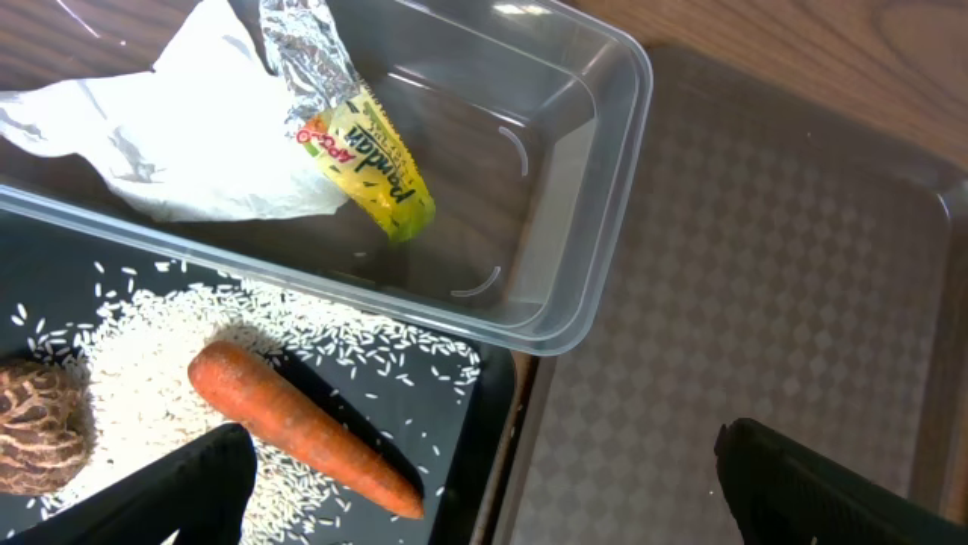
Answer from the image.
remaining gripper advance to the carrot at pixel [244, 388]:
0.10 m.
the white napkin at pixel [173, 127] in-plane end effector correction:
0.15 m left, then 0.03 m up.
fingertip-to-black tray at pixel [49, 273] distance:
0.25 m.
TCP approach distance the white napkin:
0.17 m.
